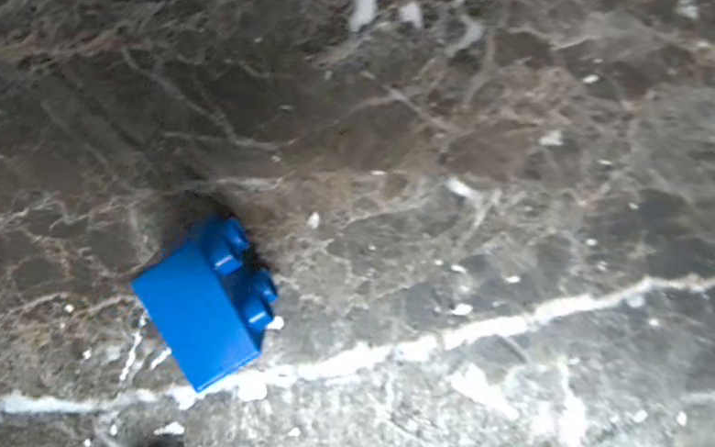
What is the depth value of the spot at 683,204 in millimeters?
Approx. 187 mm
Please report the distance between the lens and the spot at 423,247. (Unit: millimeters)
Approx. 185 mm
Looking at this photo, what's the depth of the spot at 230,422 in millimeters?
Approx. 193 mm
